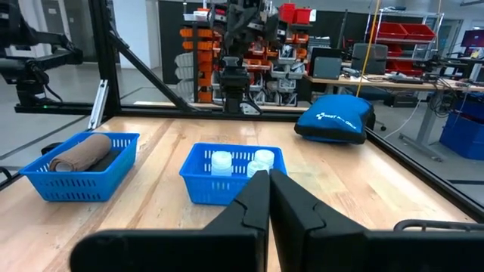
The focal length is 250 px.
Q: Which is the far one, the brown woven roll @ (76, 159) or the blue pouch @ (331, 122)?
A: the blue pouch
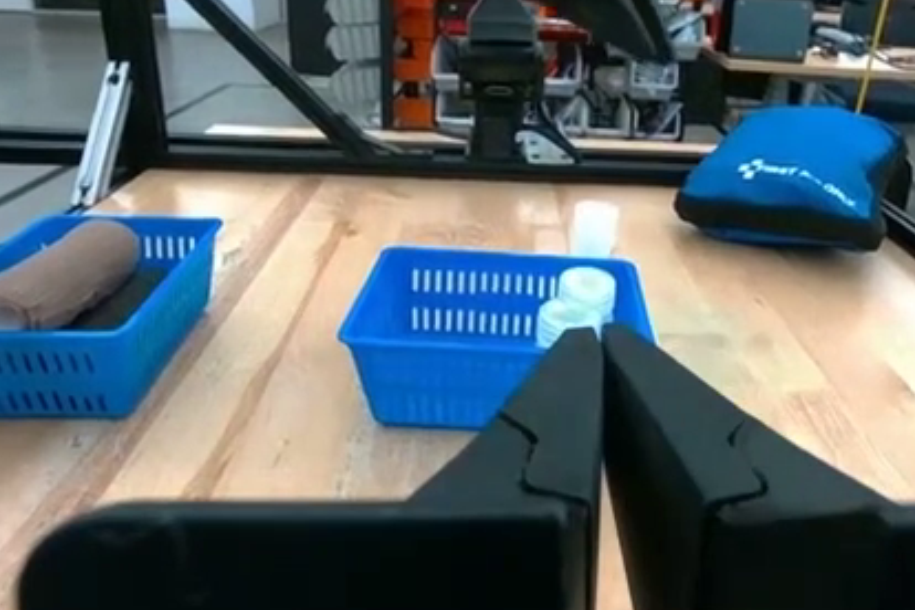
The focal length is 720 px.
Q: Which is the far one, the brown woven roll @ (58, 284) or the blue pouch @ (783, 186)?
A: the blue pouch
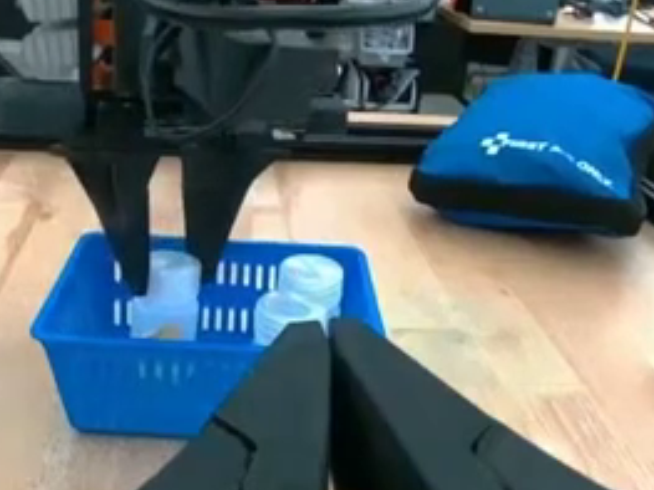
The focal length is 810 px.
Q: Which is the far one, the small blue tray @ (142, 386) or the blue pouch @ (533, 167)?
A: the blue pouch
